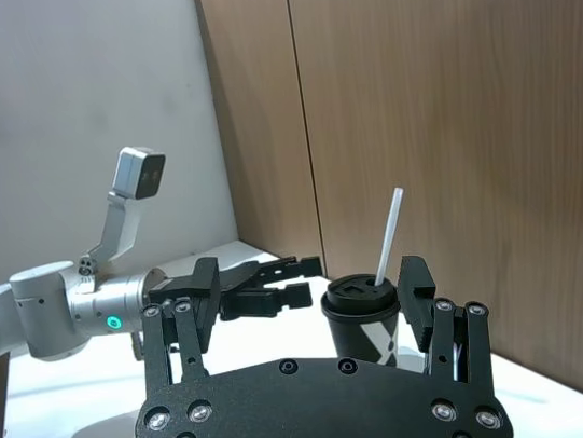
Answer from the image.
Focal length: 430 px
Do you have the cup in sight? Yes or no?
Yes.

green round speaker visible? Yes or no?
No.

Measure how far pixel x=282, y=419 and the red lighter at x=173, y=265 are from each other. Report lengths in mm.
I can't see the red lighter here.

